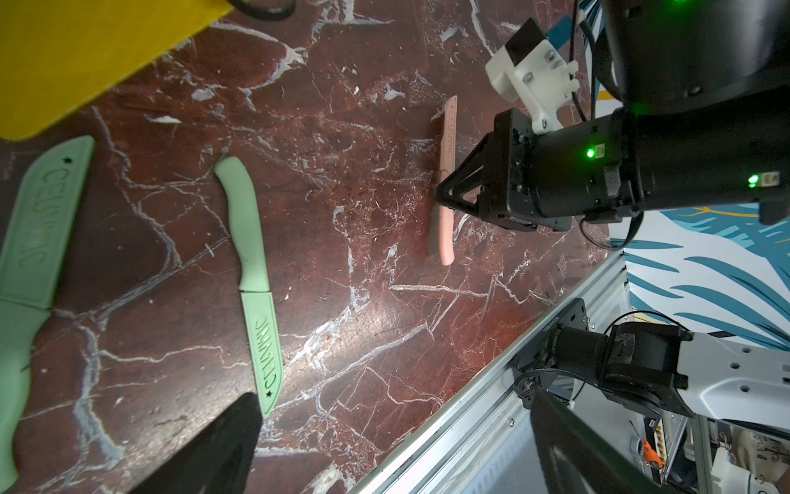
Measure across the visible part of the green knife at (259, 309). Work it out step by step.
Actual size ≈ 16.3 cm
Edges: (230, 157), (276, 399)
Size in the image = √((276 - 230)² + (399 - 157)²) = 246 px
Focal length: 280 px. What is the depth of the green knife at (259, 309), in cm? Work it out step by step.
Depth = focal length · actual size / size in the image = 280 · 16.3 / 246 = 18.6 cm
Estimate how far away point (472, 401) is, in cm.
32.4
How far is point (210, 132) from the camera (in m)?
0.185
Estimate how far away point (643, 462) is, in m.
0.587
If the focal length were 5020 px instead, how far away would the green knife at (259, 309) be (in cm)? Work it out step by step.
Depth = focal length · actual size / size in the image = 5020 · 16.3 / 246 = 332.6 cm
